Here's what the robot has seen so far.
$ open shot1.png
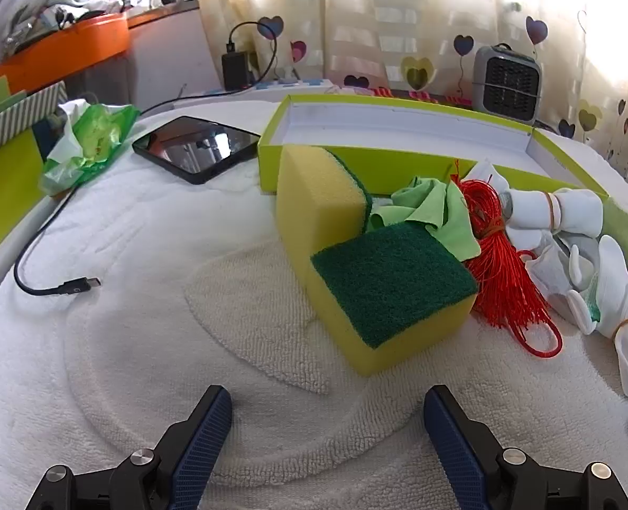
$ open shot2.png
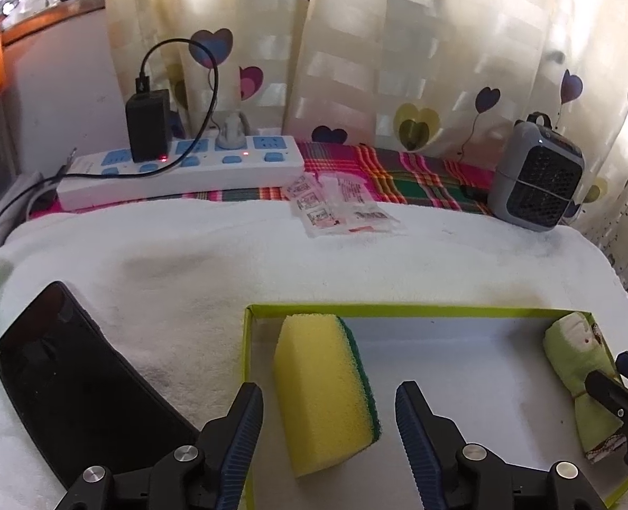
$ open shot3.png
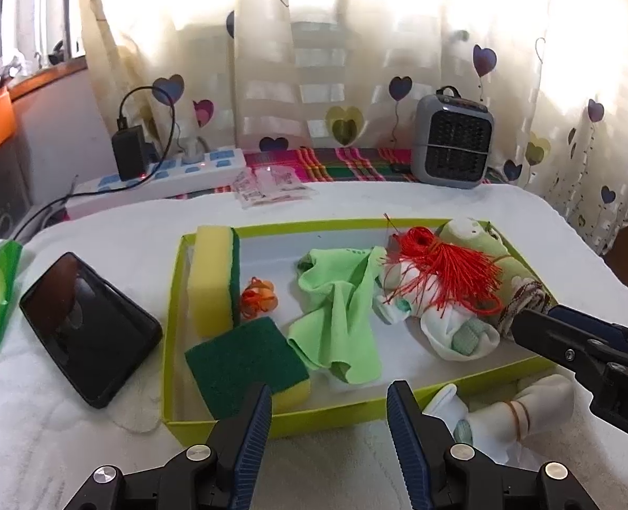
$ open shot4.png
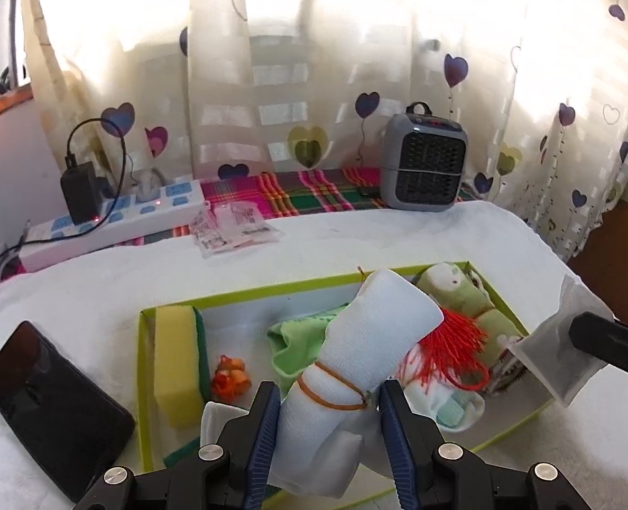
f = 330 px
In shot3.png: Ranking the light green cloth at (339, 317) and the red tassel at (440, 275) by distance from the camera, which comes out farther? The red tassel.
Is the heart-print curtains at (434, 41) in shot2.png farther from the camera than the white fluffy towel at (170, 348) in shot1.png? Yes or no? Yes.
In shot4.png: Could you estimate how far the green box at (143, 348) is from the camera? 18.4 cm.
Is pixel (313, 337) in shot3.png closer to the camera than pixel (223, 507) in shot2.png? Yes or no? No.
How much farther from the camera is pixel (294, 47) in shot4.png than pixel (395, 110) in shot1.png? 6.8 cm.
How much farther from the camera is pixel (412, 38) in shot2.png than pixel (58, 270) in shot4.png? 4.5 cm.
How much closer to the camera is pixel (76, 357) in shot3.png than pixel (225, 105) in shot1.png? 24.1 cm.
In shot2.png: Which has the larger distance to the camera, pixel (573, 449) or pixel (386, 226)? Pixel (386, 226).
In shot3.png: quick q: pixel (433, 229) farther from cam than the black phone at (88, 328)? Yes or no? Yes.
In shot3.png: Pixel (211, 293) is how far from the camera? 17.5 cm.
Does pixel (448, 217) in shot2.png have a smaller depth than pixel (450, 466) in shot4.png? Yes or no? No.
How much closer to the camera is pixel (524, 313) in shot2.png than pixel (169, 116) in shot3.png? 20.9 cm.
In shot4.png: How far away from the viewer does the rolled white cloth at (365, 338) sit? 10.6 cm.
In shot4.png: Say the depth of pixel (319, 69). 40.3 cm.
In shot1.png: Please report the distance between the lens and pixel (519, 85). 39.6 cm.
